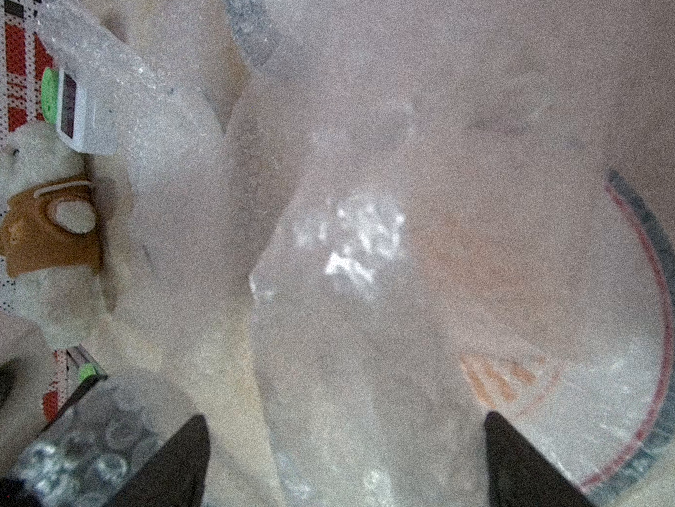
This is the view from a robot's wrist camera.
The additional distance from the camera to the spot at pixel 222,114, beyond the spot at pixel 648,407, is 14 cm.
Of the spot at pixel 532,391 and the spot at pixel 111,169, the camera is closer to the spot at pixel 532,391.
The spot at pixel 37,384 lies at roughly 12 cm from the camera.
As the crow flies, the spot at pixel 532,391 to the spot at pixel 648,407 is 4 cm.
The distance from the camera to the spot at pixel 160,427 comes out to 15 cm.
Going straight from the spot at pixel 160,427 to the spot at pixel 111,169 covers 43 cm.
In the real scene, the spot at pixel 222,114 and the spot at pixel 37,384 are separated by 22 cm, point to point.
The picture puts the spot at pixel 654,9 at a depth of 13 cm.
